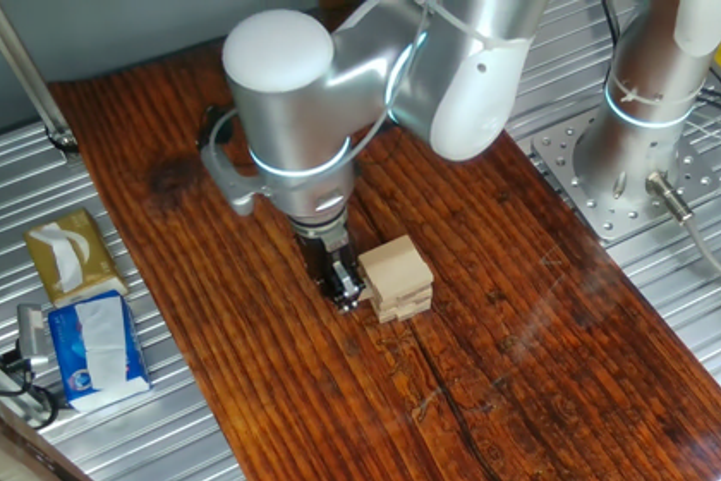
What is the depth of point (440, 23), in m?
0.683
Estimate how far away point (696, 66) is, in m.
0.986
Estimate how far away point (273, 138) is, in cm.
72.6
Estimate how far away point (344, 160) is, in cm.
80.6
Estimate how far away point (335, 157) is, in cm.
77.7
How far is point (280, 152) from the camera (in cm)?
74.1
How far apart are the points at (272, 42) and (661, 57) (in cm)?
53.4
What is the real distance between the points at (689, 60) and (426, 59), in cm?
42.7
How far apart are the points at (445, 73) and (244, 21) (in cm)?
17.2
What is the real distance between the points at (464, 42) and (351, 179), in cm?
21.7
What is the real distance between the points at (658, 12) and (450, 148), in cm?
38.4
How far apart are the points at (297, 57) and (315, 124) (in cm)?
7.9
